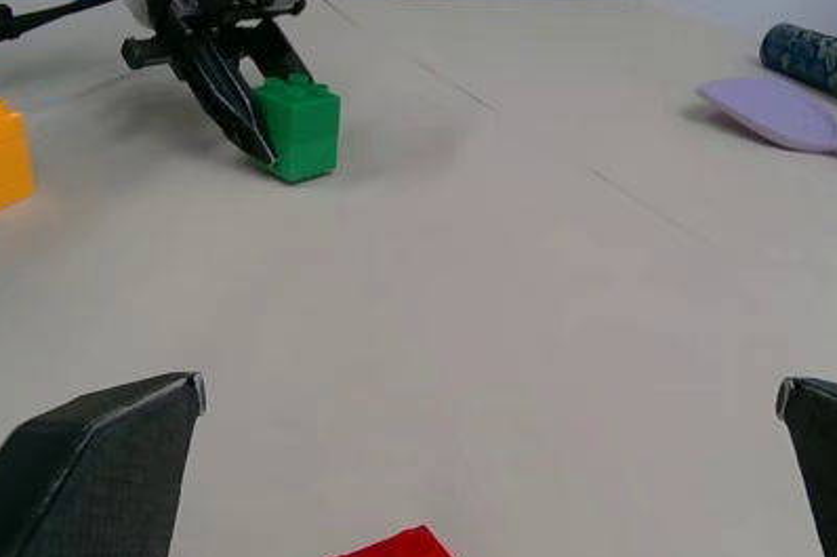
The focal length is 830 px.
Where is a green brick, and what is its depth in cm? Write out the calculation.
Location: (299, 108)
Edge pixels: (293, 76), (313, 177)
Size in pixels = sqrt((313 - 293)^2 + (177 - 76)^2) = 103 px
Actual size: about 4.8 cm
Depth = focal length * actual size / size in pixels = 830 * 4.8 / 103 = 38.7 cm
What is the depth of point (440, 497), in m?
0.227
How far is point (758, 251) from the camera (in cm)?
39.5
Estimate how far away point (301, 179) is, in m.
0.396
